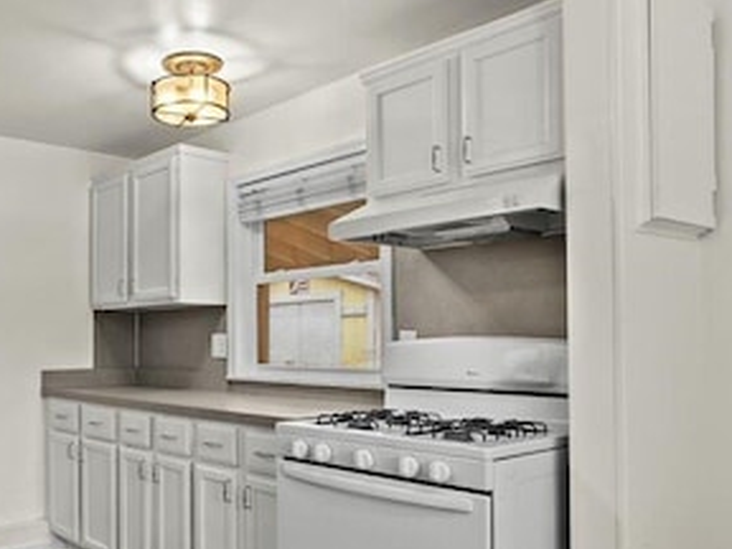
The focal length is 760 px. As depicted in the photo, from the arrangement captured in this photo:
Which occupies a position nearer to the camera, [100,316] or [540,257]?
[540,257]

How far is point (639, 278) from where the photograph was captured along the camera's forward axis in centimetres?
222

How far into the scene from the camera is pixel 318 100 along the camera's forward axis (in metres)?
3.66

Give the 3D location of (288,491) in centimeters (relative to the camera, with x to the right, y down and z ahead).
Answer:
(-26, 71, 245)

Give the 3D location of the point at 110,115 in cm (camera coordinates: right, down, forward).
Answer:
(-133, -82, 383)

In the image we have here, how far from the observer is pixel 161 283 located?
390cm

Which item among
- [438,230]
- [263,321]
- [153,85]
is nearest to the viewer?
[438,230]

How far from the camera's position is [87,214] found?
4.44 metres

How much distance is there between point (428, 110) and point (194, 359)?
216 cm

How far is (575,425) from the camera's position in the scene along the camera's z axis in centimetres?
220

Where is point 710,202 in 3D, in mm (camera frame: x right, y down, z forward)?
(945, -194, 2453)

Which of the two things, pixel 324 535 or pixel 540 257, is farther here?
pixel 540 257

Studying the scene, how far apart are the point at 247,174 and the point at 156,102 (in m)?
0.85

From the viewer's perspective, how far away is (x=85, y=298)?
439 cm

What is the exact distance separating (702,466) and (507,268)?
87 centimetres

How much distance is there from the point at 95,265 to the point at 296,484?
2.53 meters

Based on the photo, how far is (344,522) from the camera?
2267 millimetres

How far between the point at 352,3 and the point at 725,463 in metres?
1.89

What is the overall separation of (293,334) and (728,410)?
6.43ft

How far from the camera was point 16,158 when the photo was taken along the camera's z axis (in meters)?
4.12

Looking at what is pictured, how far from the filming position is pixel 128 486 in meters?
3.42

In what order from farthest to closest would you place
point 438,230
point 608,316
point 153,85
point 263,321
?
point 263,321, point 153,85, point 438,230, point 608,316
